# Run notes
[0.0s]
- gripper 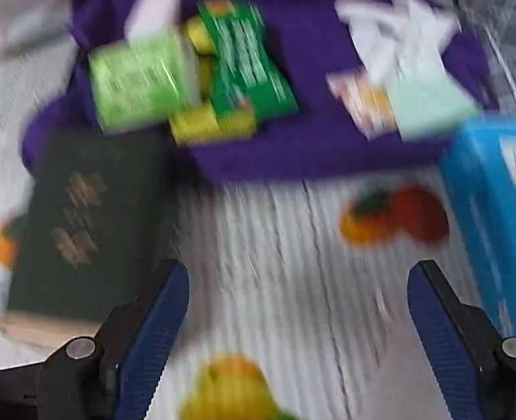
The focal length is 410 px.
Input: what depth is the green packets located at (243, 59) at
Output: 28.9 centimetres
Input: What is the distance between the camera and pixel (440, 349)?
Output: 8.8 centimetres
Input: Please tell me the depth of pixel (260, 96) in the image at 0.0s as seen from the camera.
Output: 27.7 centimetres
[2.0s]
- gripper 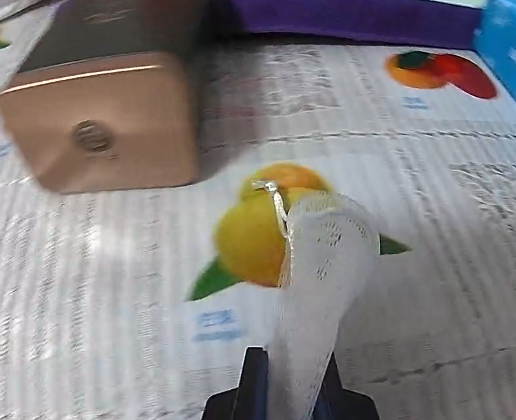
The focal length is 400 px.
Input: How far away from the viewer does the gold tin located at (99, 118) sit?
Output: 14.7 centimetres
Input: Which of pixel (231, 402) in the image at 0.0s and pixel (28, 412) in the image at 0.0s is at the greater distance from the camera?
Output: Pixel (231, 402) in the image at 0.0s
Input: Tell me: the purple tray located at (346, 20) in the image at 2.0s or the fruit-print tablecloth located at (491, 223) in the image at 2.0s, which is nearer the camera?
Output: The fruit-print tablecloth
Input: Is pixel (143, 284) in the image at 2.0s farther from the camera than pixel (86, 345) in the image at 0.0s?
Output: Yes
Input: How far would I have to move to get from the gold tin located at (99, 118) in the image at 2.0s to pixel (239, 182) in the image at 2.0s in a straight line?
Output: 6.8 centimetres
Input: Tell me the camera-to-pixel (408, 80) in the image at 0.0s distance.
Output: 31.6 centimetres
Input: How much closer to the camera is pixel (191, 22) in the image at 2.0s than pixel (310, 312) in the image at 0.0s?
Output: 8.8 centimetres
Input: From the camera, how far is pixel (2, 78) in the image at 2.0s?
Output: 25.0 centimetres
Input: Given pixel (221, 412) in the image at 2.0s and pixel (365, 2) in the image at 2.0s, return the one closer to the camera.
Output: Pixel (221, 412) in the image at 2.0s
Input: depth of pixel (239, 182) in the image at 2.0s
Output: 18.1 centimetres
